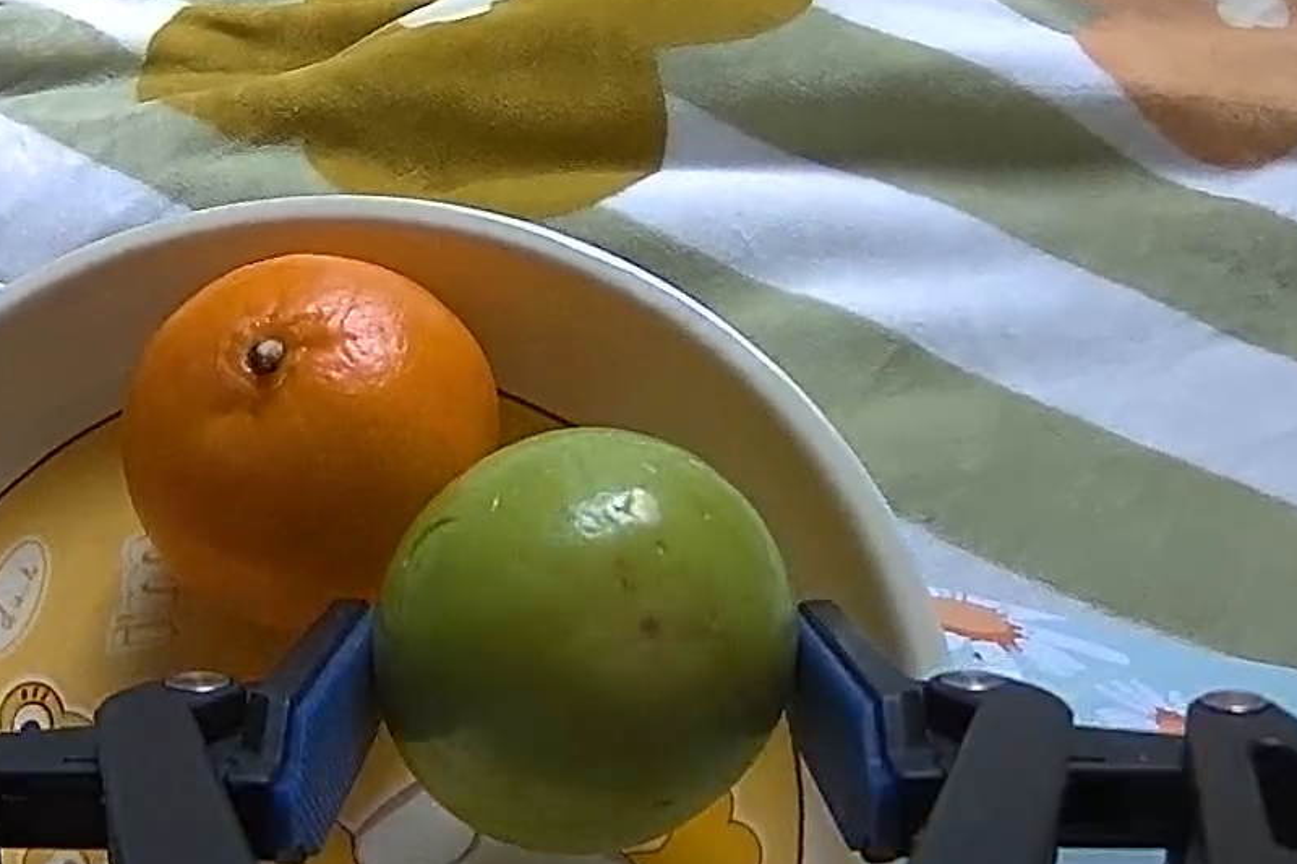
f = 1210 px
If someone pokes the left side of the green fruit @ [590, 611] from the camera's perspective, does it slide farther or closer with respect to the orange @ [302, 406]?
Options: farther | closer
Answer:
farther
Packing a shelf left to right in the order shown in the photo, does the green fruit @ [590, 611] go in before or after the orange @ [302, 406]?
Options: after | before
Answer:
after
